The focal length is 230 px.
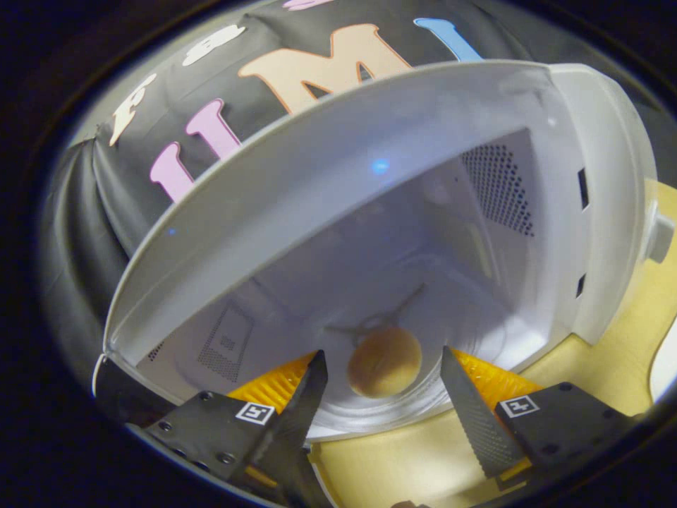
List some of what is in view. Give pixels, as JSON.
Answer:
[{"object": "glass turntable", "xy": [421, 406]}, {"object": "round tan bun", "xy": [384, 363]}]

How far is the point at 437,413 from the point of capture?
0.14 metres

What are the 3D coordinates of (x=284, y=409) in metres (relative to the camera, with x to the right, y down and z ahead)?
(-0.027, 0.072, 0.071)

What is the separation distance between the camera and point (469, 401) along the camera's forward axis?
0.07 meters

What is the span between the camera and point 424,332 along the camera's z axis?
197 mm

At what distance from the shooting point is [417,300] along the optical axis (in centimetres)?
23.8

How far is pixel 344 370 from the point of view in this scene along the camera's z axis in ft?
0.67

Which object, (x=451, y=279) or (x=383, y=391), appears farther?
(x=451, y=279)

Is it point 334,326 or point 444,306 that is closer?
point 444,306

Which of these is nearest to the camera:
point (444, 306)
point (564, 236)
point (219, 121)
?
point (564, 236)

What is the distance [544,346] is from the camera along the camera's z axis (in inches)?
4.26

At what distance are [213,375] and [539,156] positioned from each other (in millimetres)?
295

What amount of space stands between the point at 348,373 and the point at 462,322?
126mm

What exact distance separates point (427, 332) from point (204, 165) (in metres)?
0.57

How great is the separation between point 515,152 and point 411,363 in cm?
19.5

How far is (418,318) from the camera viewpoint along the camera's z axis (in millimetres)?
216

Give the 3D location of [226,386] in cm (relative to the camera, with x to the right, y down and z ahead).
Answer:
(-11.9, 14.3, 16.5)

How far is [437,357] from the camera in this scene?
165 mm
